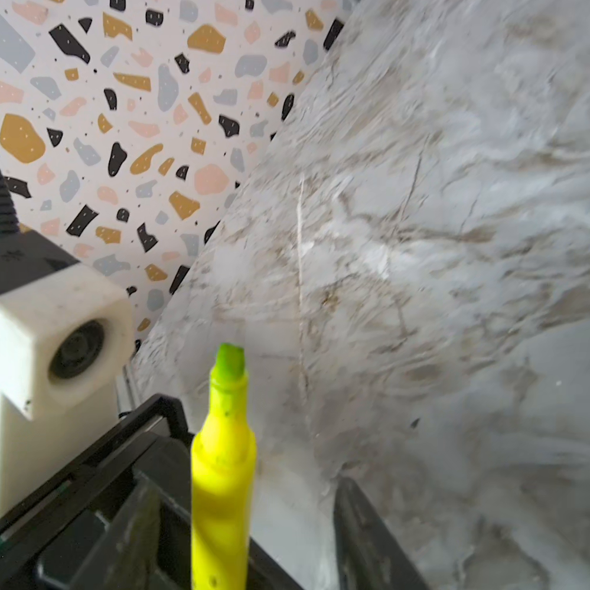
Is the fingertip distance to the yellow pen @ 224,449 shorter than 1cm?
no
